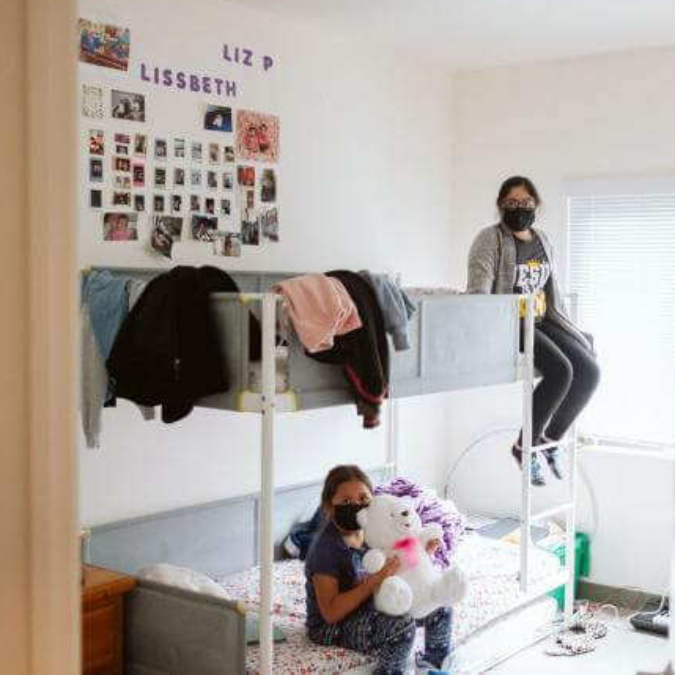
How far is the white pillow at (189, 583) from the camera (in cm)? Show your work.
Endpoints: (139, 572), (227, 593)
Actual size ≈ 29.4 cm
Size in the image = √((227 − 139)² + (593 − 572)²) = 90 px
Focal length ≈ 1010 px
Distance = focal length × actual size / size in the image = 1010 × 29.4 / 90 = 329.9 cm
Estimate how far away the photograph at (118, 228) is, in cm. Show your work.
Endpoints: (102, 227), (137, 227)
Actual size ≈ 12.3 cm
Size in the image = 137 − 102 = 35 px
Distance = focal length × actual size / size in the image = 1010 × 12.3 / 35 = 354.9 cm
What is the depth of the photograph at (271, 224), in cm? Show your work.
Endpoints: (269, 207), (270, 242)
Actual size ≈ 14.3 cm
Size in the image = √((270 − 269)² + (242 − 207)²) = 35 px
Distance = focal length × actual size / size in the image = 1010 × 14.3 / 35 = 412.7 cm
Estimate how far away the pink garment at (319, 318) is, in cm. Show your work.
Endpoints: (295, 275), (331, 348)
Actual size ≈ 23.2 cm
Size in the image = √((331 − 295)² + (348 − 275)²) = 81 px
Distance = focal length × actual size / size in the image = 1010 × 23.2 / 81 = 289.3 cm
